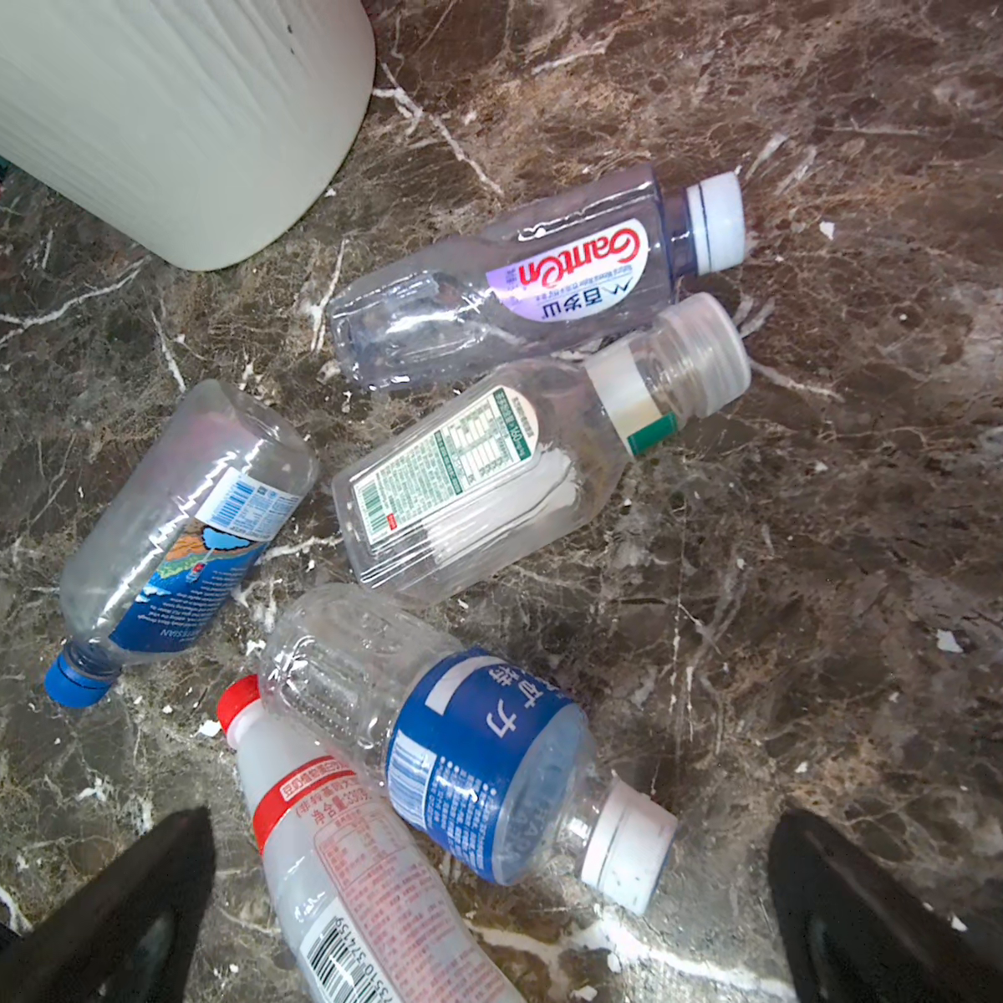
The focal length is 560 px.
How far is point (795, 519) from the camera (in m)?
0.213
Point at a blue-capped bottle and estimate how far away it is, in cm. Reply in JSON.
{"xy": [223, 478], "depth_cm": 26.3}
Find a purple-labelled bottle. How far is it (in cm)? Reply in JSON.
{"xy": [569, 273], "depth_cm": 22.0}
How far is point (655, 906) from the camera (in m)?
0.203
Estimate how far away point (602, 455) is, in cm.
21.4
